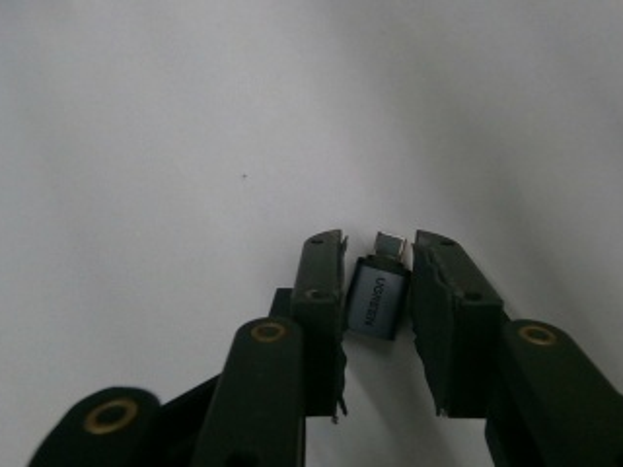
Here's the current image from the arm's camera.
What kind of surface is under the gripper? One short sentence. It's a plain, pale white or grey surface.
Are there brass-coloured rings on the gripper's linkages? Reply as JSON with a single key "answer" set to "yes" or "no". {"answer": "yes"}
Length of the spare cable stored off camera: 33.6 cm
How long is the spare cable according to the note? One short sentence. The spare cable is 33.6 cm long.
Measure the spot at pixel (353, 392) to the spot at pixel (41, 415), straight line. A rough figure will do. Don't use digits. Eighty-one millimetres
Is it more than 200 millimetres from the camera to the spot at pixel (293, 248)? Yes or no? No
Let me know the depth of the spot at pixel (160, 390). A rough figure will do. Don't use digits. One hundred twelve millimetres
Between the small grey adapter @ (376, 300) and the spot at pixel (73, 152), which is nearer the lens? The small grey adapter @ (376, 300)
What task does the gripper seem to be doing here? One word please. Grasping
